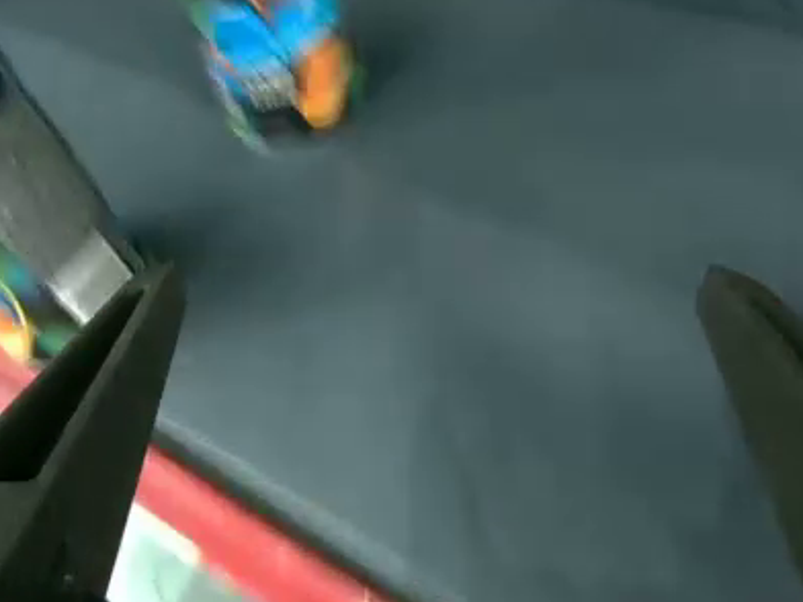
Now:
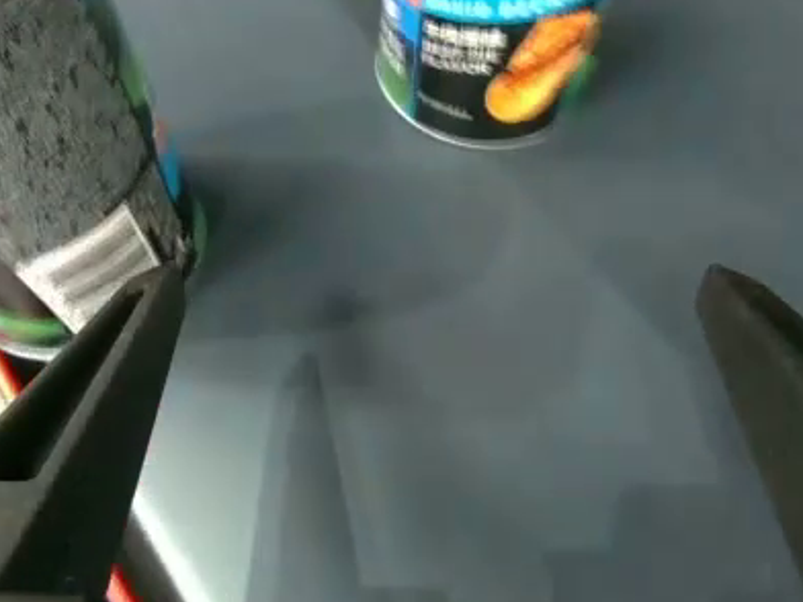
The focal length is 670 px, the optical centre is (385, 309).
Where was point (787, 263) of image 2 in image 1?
[525, 147]
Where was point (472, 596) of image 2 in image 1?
[389, 389]
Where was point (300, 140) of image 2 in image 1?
[197, 186]
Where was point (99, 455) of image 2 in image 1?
on the gripper
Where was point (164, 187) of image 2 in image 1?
[121, 229]
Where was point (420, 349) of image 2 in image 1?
[314, 273]
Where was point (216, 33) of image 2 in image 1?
[118, 143]
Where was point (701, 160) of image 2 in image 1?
[455, 108]
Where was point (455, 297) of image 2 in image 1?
[326, 238]
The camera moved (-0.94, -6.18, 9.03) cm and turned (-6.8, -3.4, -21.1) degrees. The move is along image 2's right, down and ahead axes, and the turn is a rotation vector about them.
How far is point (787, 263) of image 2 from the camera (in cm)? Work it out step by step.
Match in image 1: (525, 147)
Lens distortion: small
Without the rotation = (525, 147) rotated by (6.8, 3.4, 21.1) degrees = (638, 131)
Shift in x = 638 - 787 = -149 px
Pixels from centre = 638 - 385 = 253 px
Depth = (focal length * move right - pixels from centre * move ahead) / shift = (670 * (-0.94) - 253 * 9.03) / (-149) = (-629.8 - 2284.59) / (-149) = -2914.39 / (-149) = 19.6 cm
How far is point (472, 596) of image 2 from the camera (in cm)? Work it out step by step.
Match in image 1: (389, 389)
Lens distortion: small
Without the rotation = (389, 389) rotated by (6.8, 3.4, 21.1) degrees = (413, 314)
Shift in y = 314 - 596 = -282 px
Pixels from centre = 314 - 309 = 5 px
Depth = (focal length * move down - pixels from centre * move ahead) / shift = (670 * (-6.18) - 5 * 9.03) / (-282) = (-4140.6 - 45.15) / (-282) = -4185.75 / (-282) = 14.8 cm
